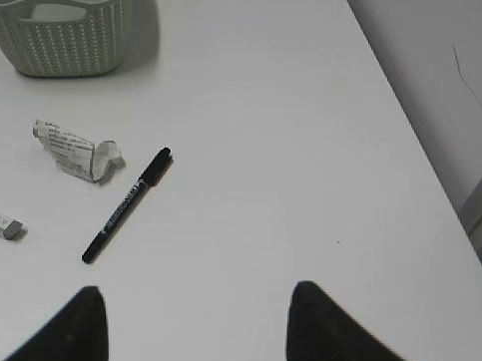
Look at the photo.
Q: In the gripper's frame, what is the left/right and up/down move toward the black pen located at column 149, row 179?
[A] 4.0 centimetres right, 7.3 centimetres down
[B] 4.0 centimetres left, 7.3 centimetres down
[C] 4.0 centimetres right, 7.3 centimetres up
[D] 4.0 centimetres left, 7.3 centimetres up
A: B
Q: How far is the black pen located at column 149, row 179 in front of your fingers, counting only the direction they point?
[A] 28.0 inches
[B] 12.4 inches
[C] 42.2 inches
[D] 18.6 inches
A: B
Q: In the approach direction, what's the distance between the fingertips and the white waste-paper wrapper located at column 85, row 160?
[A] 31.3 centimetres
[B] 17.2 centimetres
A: A
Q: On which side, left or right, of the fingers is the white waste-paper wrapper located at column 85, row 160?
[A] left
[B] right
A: A
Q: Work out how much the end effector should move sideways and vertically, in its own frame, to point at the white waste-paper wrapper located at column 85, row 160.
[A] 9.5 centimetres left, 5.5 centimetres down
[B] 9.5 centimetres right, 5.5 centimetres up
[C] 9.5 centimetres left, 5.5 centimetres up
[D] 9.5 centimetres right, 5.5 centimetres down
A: A
